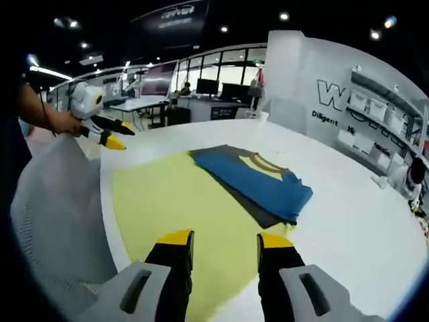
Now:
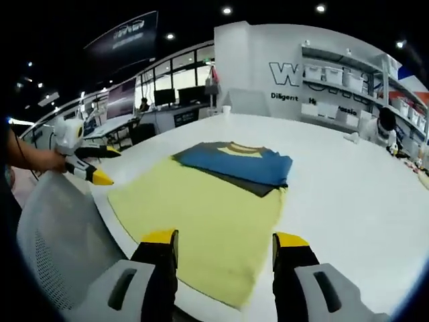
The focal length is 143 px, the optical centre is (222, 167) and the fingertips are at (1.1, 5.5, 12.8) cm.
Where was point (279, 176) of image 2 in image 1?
[291, 210]
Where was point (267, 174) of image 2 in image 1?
[279, 203]
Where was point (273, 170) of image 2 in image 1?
[287, 199]
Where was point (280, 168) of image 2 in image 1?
[296, 199]
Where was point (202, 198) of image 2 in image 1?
[200, 208]
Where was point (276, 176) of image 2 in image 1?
[288, 209]
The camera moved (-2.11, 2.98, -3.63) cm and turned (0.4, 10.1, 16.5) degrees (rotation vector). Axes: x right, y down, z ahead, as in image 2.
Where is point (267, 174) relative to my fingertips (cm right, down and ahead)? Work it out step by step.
Same point in image 1: (279, 203)
Lens distortion: small
Without the rotation = (279, 203) rotated by (-0.4, -10.1, -16.5) degrees = (259, 189)
Disparity in y = 189 - 174 = 15 px
Pixels from centre = 189 - 167 = 22 px
Depth = (focal length * move down - pixels from centre * move ahead) / disparity = (143 * 2.98 - 22 * (-3.63)) / 15 = (426.14 - (-79.86)) / 15 = 506 / 15 = 33.7 cm
Right of the camera ~ 11.0 cm
Down from the camera ~ 1.7 cm
Offset = (right, down, depth) - fingertips = (11.0, 1.7, 33.7) - (1.1, 5.5, 12.8) = (9.9, -3.8, 20.9) cm
Is that point where the fingertips would close? no
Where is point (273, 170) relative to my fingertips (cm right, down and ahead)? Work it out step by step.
Same point in image 1: (287, 199)
Lens distortion: too large to triangulate
Depth by eye ~ 34.4 cm
Right of the camera ~ 12.8 cm
Down from the camera ~ 0.6 cm
Offset = (right, down, depth) - fingertips = (12.8, 0.6, 34.4) - (1.1, 5.5, 12.8) = (11.7, -4.9, 21.6) cm
Is that point where the fingertips would close? no
